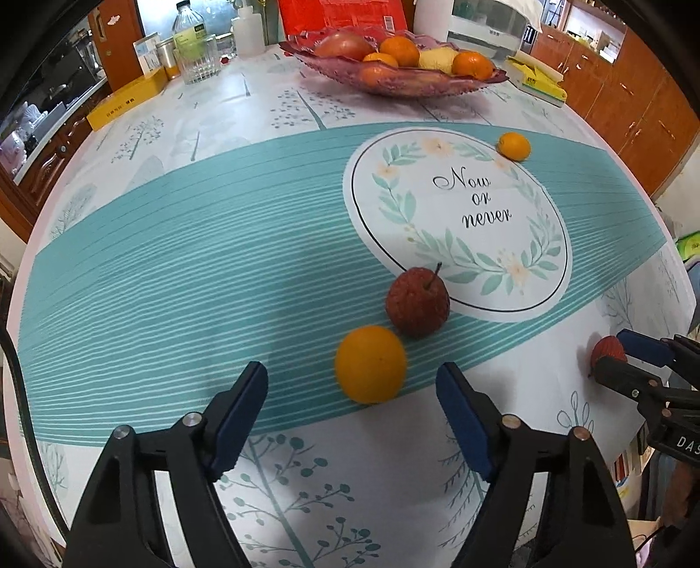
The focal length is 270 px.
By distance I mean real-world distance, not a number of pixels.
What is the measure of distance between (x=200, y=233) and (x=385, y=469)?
18.4cm

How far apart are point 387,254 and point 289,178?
0.097m

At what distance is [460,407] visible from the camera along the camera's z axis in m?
0.084

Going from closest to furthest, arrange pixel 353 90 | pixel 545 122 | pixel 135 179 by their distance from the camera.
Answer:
pixel 135 179 < pixel 353 90 < pixel 545 122

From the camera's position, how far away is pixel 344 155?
199 millimetres

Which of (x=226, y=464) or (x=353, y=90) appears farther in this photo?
(x=353, y=90)

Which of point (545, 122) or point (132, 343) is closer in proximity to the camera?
point (132, 343)

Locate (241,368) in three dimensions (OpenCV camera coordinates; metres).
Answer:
(-0.056, 0.038, 0.130)

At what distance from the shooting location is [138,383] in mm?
120

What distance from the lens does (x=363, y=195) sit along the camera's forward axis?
0.590 feet

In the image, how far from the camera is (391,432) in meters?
0.119

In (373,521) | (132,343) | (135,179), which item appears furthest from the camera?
(135,179)

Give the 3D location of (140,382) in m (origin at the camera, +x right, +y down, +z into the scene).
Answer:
(-0.126, 0.052, 0.121)

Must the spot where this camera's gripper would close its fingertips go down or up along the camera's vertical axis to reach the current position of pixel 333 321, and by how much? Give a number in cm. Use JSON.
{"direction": "up", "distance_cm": 2.1}

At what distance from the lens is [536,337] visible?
0.140 metres

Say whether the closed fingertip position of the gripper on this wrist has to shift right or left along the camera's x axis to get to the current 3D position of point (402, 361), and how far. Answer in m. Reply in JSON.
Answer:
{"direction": "right", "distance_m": 0.024}

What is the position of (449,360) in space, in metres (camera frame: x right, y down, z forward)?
(0.055, 0.035, 0.135)

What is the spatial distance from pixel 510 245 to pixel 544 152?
0.676 feet

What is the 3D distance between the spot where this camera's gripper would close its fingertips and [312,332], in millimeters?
26

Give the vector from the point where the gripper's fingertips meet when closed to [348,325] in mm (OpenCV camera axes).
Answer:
(1, -19, 11)

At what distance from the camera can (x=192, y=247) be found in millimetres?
159

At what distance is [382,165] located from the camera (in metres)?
0.195

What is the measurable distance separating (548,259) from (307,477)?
0.719ft

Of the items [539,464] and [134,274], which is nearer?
[539,464]

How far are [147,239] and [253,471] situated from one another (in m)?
0.180

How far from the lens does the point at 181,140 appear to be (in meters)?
0.219

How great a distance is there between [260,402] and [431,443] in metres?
0.085
